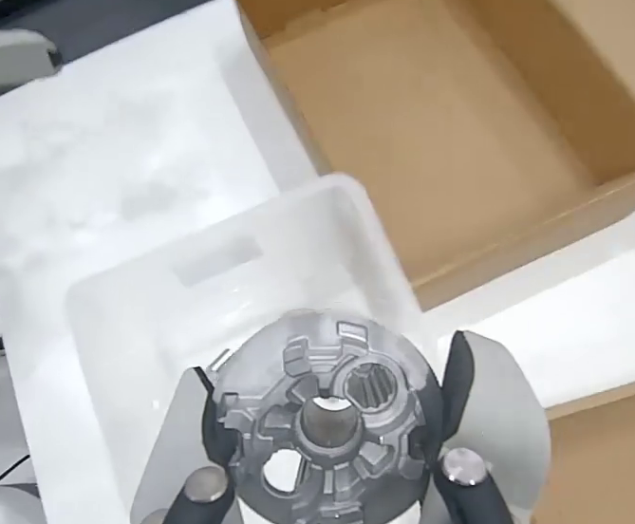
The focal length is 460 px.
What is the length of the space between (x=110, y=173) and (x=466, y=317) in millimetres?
338

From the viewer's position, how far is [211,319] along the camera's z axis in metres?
0.37

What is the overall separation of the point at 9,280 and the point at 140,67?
237mm

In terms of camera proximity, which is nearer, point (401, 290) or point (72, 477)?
point (401, 290)

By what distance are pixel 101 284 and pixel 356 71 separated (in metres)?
0.29

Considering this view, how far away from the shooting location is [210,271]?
35.4cm

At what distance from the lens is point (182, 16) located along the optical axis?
507 mm

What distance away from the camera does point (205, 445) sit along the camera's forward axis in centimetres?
9.5

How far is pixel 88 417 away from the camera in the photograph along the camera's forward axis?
351mm

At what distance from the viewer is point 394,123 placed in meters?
0.42

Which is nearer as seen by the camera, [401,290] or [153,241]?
[401,290]

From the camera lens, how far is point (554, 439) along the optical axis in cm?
29.5

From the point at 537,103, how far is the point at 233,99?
0.27m

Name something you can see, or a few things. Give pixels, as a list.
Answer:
- clear plastic bin (211,266)

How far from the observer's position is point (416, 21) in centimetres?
45.7

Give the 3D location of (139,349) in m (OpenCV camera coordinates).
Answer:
(-0.143, 0.072, 0.369)

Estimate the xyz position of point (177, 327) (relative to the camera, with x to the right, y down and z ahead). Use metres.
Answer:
(-0.113, 0.056, 0.371)

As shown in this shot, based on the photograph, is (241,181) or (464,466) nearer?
(464,466)
